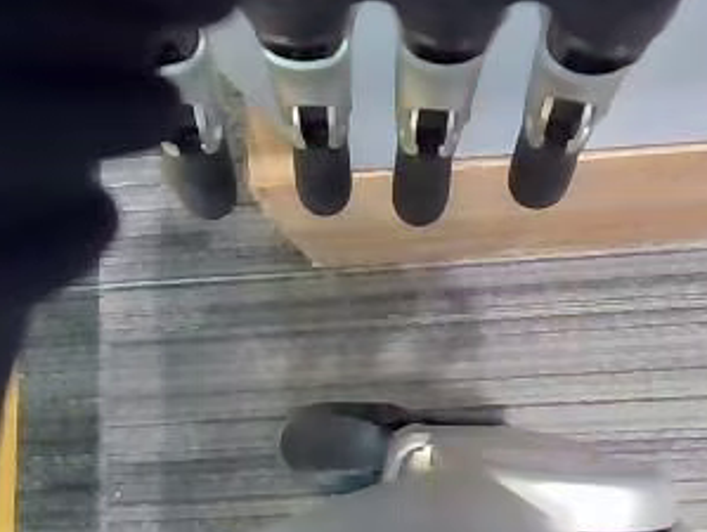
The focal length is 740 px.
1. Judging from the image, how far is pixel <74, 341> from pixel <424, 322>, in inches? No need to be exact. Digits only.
12
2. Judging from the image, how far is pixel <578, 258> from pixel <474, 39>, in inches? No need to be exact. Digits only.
20
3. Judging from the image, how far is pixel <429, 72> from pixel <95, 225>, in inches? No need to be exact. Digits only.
4
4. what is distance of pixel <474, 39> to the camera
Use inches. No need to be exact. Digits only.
5
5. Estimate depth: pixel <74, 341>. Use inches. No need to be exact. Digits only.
25
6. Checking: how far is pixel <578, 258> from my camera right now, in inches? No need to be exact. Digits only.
23
